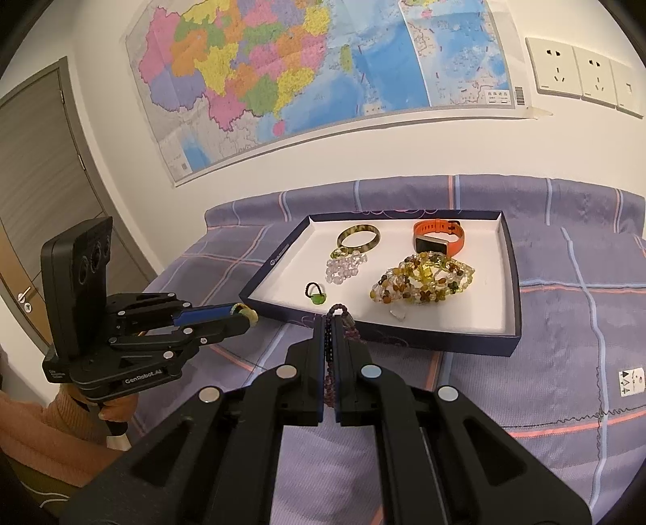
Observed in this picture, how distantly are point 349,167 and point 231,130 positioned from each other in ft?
0.941

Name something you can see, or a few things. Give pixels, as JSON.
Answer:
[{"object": "plaid bedspread", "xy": [565, 324]}]

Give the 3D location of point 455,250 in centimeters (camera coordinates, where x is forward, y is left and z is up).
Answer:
(26.1, -15.2, 1.1)

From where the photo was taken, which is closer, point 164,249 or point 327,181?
point 327,181

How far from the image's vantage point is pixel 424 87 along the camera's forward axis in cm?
27.5

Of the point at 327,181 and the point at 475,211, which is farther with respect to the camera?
the point at 327,181

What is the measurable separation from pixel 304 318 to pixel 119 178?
53.70 inches

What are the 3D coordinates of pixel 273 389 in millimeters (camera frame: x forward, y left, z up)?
(68, 16, -40)

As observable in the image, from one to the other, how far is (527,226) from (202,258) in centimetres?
58.3

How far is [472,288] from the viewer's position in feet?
0.727

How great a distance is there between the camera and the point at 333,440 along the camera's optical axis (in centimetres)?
15.5

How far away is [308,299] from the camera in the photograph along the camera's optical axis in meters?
0.293

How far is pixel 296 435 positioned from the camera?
0.165 meters

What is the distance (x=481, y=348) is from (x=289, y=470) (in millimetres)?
180

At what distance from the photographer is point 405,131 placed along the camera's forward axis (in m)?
0.339

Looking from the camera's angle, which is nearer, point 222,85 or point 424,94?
point 424,94

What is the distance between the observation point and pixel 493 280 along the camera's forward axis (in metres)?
0.219

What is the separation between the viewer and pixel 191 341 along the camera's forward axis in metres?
0.147
